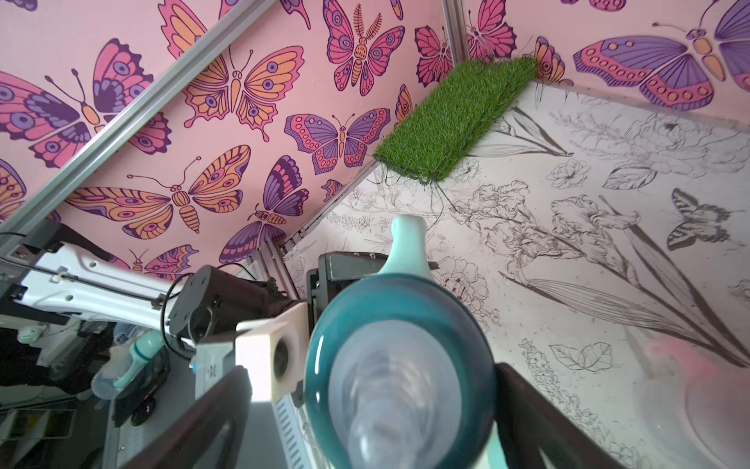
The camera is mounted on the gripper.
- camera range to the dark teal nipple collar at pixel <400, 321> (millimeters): 83
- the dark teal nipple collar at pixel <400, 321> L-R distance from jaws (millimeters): 9 to the right
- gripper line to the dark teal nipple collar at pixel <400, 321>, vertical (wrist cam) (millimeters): 27 up
